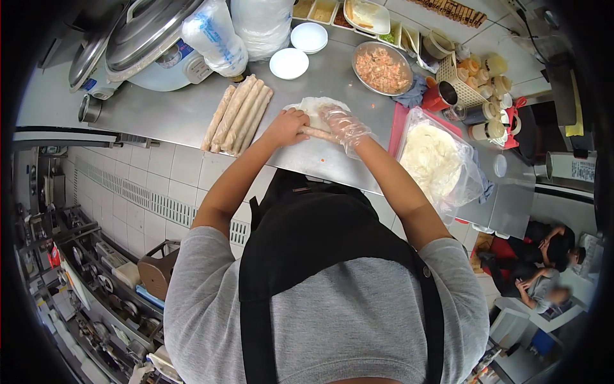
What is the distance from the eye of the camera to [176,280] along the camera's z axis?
177 mm

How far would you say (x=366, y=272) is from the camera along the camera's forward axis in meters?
0.205

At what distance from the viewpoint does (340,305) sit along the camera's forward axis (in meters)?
0.162

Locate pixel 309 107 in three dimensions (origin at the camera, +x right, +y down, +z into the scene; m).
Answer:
(-0.005, -0.241, 0.527)

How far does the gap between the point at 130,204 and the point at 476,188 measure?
2457 millimetres

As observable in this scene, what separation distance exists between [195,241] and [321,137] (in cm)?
40.2

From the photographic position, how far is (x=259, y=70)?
51.6cm

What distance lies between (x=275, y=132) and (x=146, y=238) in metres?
1.787

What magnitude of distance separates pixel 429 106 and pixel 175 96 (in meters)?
0.857

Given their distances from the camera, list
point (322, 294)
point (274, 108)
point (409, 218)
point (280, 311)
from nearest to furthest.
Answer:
point (280, 311) < point (322, 294) < point (409, 218) < point (274, 108)

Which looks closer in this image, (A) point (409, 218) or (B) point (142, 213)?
(A) point (409, 218)

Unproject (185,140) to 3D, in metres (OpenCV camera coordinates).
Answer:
(-0.412, -0.171, 0.534)

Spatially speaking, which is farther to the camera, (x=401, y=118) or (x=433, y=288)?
(x=401, y=118)

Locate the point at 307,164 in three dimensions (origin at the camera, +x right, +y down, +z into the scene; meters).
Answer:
(-0.010, -0.077, 0.547)

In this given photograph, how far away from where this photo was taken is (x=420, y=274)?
0.637 feet

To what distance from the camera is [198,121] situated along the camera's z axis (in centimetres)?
53.3

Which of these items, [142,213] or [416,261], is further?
[142,213]

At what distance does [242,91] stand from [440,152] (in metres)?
0.624

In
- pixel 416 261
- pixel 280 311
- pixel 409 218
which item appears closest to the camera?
pixel 280 311

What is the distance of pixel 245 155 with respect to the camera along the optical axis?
40.2 cm

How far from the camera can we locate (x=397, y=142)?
0.543m

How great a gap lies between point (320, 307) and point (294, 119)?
42.1 centimetres

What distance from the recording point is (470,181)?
1.619 ft
